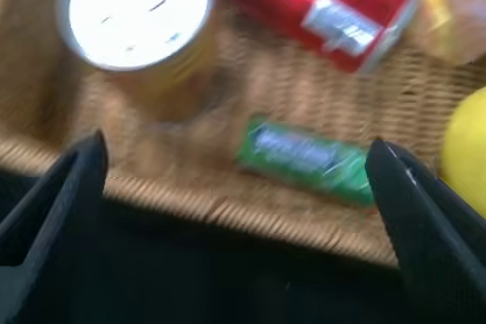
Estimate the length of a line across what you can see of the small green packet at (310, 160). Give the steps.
Physical span ≈ 3.1 cm
Edges: (302, 187), (318, 135)
Apparent span = sqrt((318 - 302)^2 + (187 - 135)^2) = 54 px
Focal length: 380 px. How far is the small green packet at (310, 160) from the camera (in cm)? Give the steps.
Depth = focal length * physical span / apparent span = 380 * 3.1 / 54 = 21.8 cm
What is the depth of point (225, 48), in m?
0.24
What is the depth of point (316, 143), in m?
0.22
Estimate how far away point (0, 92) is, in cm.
19.7
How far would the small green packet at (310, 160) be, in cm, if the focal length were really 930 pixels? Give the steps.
Depth = focal length * physical span / apparent span = 930 * 3.1 / 54 = 53.4 cm
